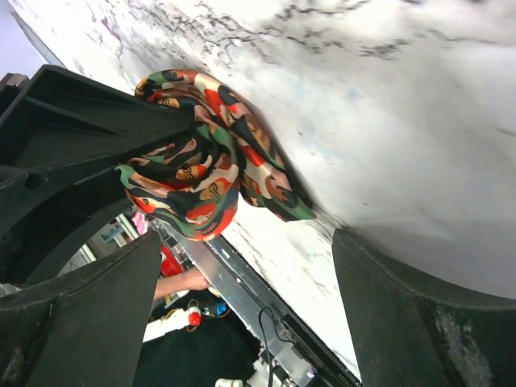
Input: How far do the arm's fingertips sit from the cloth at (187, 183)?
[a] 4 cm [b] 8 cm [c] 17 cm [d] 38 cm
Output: [a]
